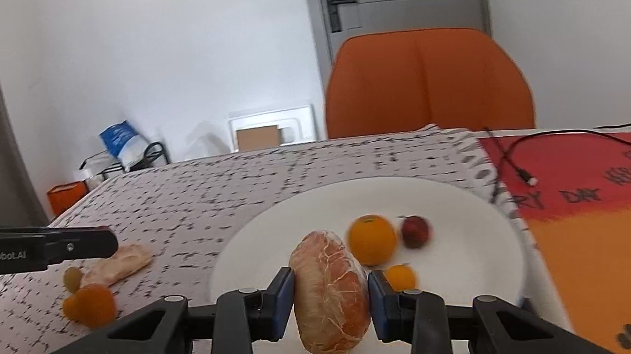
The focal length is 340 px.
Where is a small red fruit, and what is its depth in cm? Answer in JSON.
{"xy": [415, 231], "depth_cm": 25.3}
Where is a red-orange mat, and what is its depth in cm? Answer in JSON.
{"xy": [599, 222], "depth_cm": 25.4}
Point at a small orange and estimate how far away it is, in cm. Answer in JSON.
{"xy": [400, 277], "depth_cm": 20.1}
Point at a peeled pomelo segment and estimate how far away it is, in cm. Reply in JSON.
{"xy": [331, 304], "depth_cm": 11.8}
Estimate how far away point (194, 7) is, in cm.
153.8
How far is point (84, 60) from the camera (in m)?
1.674
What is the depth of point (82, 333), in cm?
21.9
